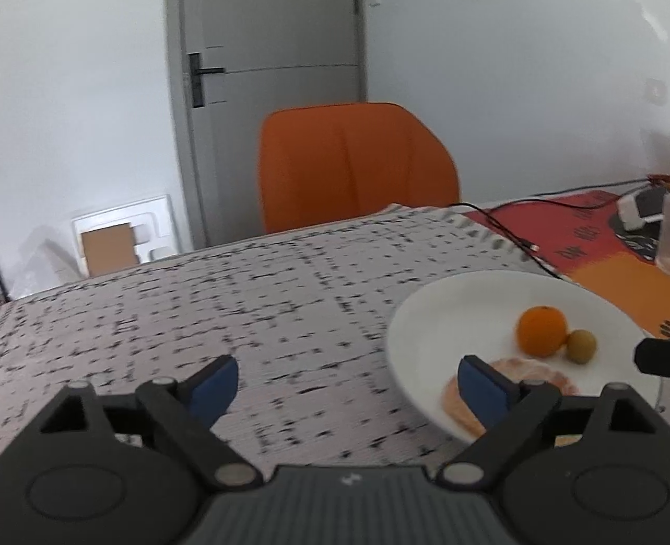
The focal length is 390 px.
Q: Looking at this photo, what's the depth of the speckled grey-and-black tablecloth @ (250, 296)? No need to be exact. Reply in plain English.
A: Roughly 38 centimeters.
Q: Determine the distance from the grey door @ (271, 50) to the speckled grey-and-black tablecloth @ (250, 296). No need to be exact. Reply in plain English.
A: It's about 146 centimeters.
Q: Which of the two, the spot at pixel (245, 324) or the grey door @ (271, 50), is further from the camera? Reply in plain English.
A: I'd go with the grey door @ (271, 50).
